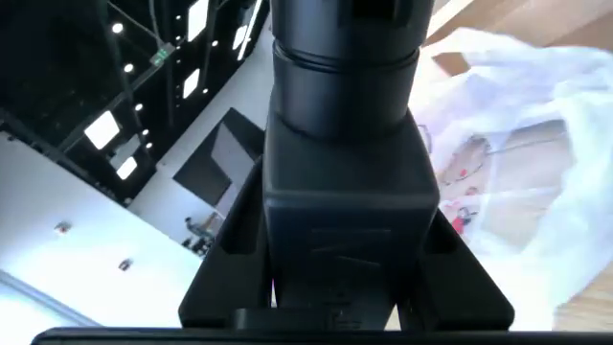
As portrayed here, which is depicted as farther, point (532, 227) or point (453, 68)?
point (453, 68)

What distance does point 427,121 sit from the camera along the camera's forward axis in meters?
0.447

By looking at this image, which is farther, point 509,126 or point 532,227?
point 509,126

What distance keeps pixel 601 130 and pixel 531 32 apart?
33.6 centimetres

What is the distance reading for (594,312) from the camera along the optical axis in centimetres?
21.2

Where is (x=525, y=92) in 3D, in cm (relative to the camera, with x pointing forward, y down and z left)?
(36.7, -9.2, -26.1)

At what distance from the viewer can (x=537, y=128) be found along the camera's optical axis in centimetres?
37.1

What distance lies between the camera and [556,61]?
283 mm

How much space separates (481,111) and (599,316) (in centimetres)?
28.0

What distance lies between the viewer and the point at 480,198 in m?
0.383

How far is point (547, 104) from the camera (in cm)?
34.9

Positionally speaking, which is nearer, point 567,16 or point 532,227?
point 532,227

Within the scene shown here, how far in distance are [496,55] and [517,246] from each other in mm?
213

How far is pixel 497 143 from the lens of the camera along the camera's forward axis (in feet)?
1.363

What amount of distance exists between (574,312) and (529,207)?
4.59 inches

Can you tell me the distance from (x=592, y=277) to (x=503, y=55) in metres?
0.241

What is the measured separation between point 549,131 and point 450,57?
15.0 centimetres

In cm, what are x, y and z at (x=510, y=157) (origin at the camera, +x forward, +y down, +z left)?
(38.1, -1.6, -25.3)

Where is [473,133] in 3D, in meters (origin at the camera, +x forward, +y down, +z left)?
(0.440, -0.052, -0.238)

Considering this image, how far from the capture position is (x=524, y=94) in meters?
0.371

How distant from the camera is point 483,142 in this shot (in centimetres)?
43.5
